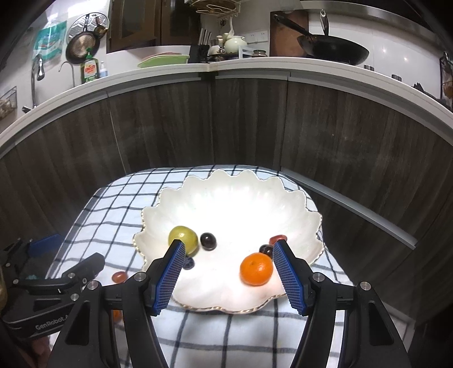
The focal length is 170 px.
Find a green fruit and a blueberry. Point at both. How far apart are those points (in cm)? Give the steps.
Green fruit: pixel (181, 233), depth: about 25.0 cm
Blueberry: pixel (208, 240), depth: about 26.9 cm
Difference in the image plane: about 4.1 cm
Depth difference = 26.9 - 25.0 = 1.9 cm
Total distance = sqrt(difference in the image plane^2 + depth difference^2) = sqrt(4.1^2 + 1.9^2) = 4.5 cm
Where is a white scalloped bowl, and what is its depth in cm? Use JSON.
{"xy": [244, 210], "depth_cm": 34.9}
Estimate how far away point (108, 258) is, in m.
0.253
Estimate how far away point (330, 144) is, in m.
0.433
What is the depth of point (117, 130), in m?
0.492
